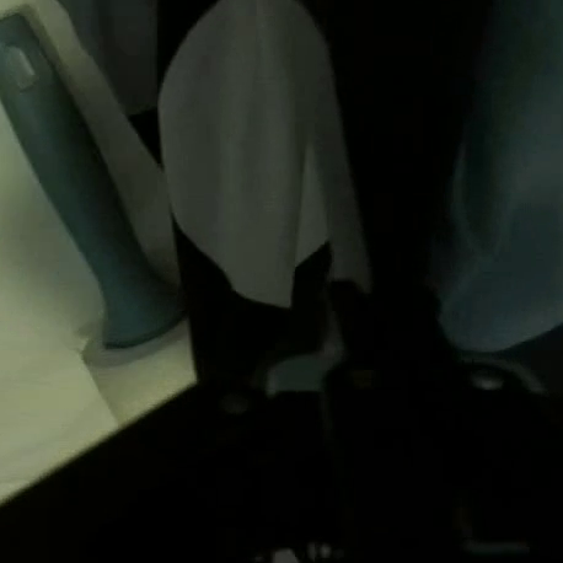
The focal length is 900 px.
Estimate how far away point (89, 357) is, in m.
0.377
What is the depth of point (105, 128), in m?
0.358
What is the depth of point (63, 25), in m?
0.348
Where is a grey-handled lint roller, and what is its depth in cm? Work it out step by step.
Pixel: (74, 173)
Endpoints: (9, 14), (149, 341)
Apparent span = sqrt((149 - 9)**2 + (341 - 14)**2) = 356 px
True span ~ 13.8 cm
Depth = focal length * true span / apparent span = 900 * 13.8 / 356 = 34.9 cm
